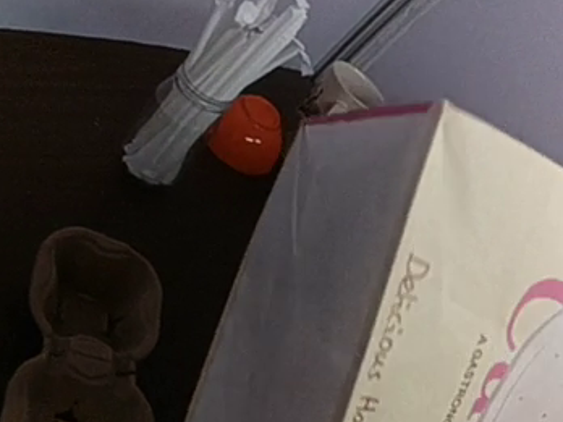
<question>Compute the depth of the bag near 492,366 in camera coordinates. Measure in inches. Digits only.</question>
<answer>5.6</answer>
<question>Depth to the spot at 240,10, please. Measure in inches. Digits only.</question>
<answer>16.2</answer>
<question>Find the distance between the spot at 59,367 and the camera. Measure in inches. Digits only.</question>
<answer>13.5</answer>
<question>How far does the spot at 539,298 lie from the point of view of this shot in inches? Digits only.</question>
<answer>5.6</answer>
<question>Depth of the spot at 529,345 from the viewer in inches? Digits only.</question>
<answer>5.8</answer>
